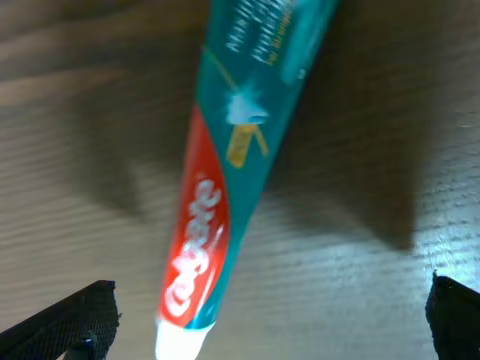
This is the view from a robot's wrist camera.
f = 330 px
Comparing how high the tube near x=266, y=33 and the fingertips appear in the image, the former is higher.
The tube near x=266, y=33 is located 0.071 meters from the end effector's fingertips.
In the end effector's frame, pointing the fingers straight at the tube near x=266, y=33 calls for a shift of 0.001 meters to the right and 0.070 meters up.
